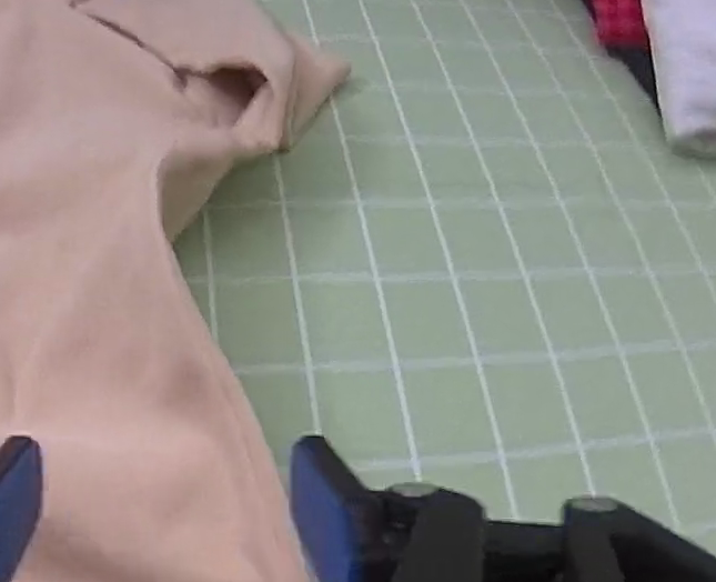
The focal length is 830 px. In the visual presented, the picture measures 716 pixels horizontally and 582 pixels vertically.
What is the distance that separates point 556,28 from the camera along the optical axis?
552 mm

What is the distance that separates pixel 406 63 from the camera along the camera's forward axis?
492mm

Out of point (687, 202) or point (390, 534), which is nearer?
point (390, 534)

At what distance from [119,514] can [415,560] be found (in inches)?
9.07

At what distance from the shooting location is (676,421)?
0.364 m

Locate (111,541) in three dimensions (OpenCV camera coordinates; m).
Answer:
(-0.085, 0.091, 0.278)

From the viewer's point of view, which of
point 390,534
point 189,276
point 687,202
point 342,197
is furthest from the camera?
point 687,202

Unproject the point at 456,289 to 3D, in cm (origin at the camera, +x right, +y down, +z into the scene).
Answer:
(4.7, -0.1, 38.8)

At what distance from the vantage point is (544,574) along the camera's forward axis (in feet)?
0.298

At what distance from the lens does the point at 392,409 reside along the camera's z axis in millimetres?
342

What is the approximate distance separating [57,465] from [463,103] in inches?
12.18

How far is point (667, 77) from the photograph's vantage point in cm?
47.4

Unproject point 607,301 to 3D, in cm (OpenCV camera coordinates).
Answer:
(12.6, 0.6, 40.1)

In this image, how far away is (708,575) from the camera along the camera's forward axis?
8.0 cm

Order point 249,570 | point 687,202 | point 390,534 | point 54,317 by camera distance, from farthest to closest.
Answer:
1. point 687,202
2. point 54,317
3. point 249,570
4. point 390,534

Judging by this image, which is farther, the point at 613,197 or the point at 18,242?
the point at 613,197

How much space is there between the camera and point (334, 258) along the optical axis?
0.385 metres

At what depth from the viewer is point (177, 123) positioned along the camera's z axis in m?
0.417

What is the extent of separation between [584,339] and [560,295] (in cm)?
2.6

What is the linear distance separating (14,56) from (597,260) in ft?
1.103

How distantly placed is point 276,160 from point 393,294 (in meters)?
0.097

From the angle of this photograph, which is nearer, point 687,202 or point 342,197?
point 342,197
